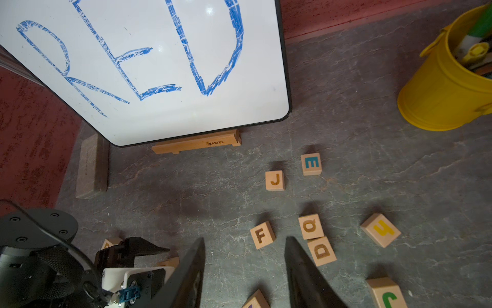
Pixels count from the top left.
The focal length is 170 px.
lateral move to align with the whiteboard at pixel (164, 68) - Left: 12 cm.
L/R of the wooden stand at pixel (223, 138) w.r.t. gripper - Left.
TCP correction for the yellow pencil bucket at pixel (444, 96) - Right: 24 cm and up: 5 cm.
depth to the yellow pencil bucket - 21 cm.
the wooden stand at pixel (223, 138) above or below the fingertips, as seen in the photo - Above.
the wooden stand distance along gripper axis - 23 cm.
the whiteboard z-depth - 26 cm.
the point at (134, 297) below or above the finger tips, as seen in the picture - Below.
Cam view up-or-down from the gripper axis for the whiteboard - Up.
